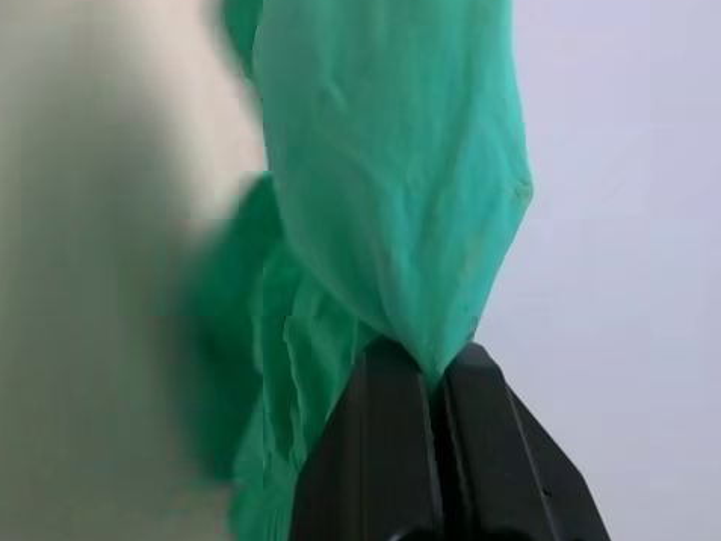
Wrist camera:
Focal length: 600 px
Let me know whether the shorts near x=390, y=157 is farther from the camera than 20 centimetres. No
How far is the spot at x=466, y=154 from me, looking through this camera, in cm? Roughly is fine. Roughly 8 centimetres
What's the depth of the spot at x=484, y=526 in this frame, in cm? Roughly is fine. Roughly 6 centimetres
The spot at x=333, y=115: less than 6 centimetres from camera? No
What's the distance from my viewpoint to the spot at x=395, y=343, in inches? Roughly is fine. Roughly 3 inches
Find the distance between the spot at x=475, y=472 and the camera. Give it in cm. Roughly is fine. Roughly 6 centimetres
